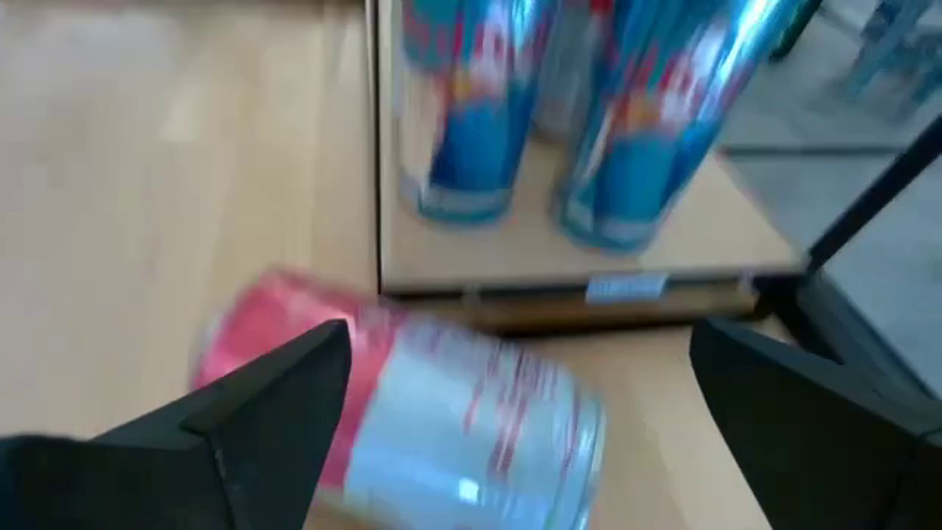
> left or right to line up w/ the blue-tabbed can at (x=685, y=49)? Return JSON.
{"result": "right"}
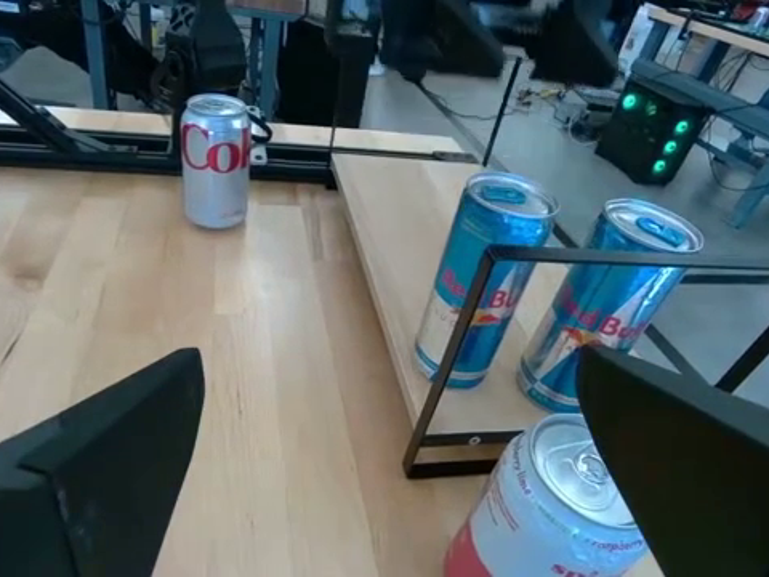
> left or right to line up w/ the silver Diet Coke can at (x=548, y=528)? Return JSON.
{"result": "right"}
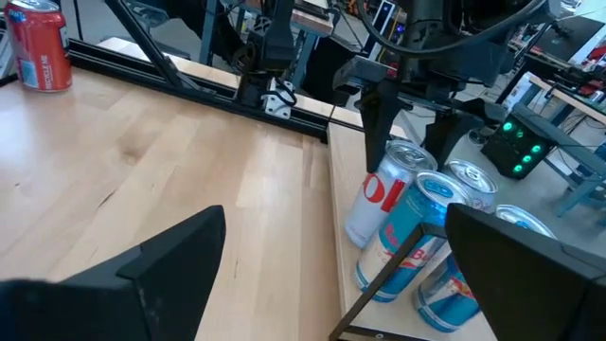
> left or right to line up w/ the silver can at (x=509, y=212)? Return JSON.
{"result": "right"}
